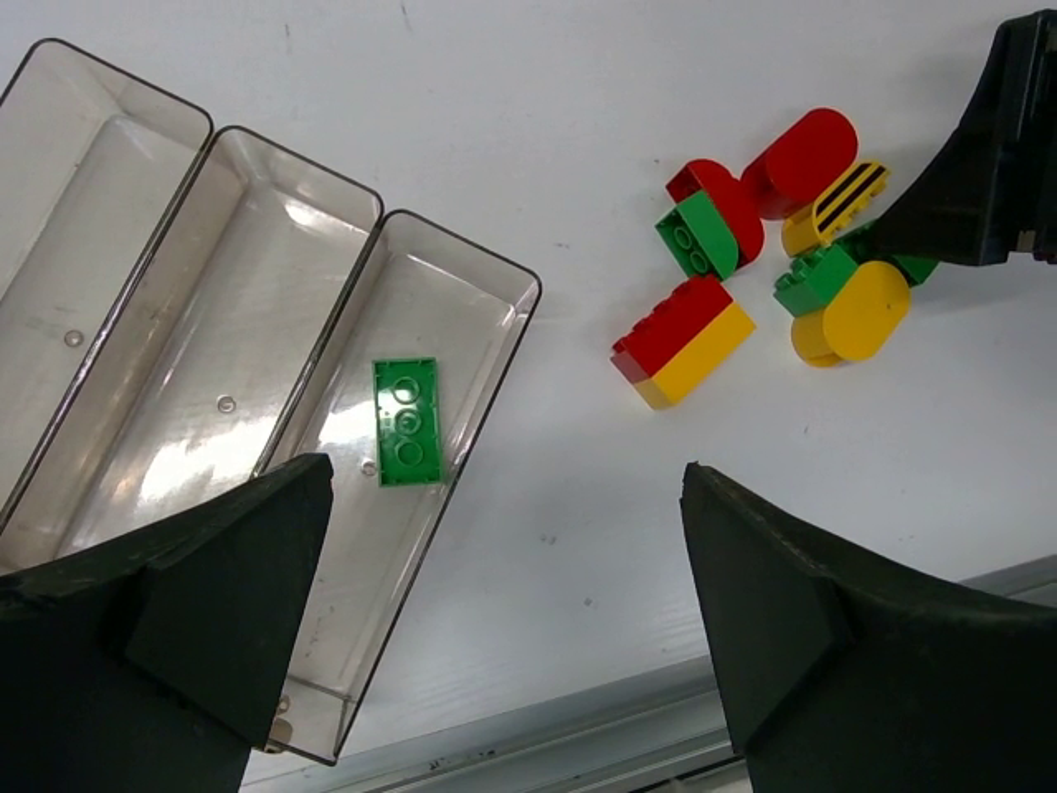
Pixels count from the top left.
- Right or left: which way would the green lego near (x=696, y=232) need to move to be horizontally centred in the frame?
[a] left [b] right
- a
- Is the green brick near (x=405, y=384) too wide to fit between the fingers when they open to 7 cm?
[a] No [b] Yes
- a
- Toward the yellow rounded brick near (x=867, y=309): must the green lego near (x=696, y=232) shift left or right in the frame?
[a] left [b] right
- b
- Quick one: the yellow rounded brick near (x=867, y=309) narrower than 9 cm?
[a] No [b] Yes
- b
